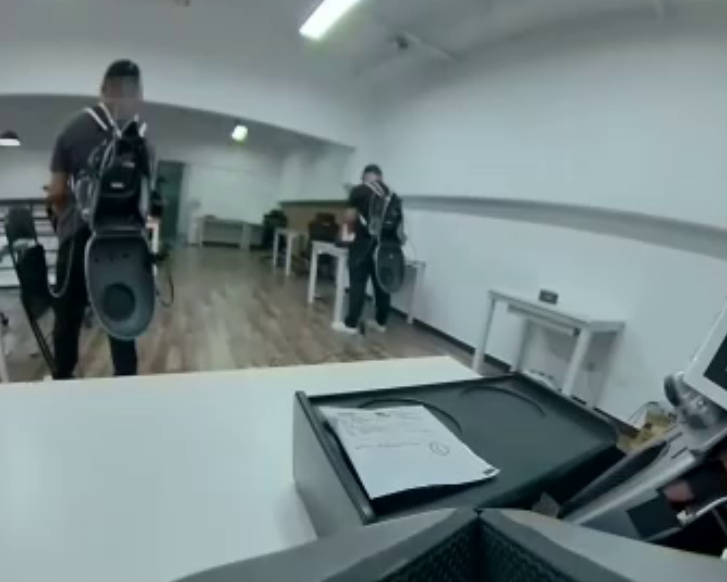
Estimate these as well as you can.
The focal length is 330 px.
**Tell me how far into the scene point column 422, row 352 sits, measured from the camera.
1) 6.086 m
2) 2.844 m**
2

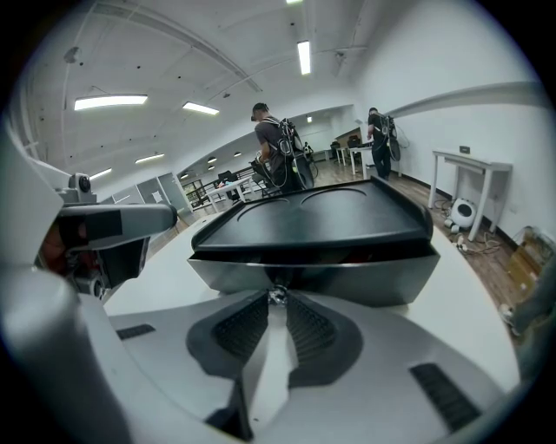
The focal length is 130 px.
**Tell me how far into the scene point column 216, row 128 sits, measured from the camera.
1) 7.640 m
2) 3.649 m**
2

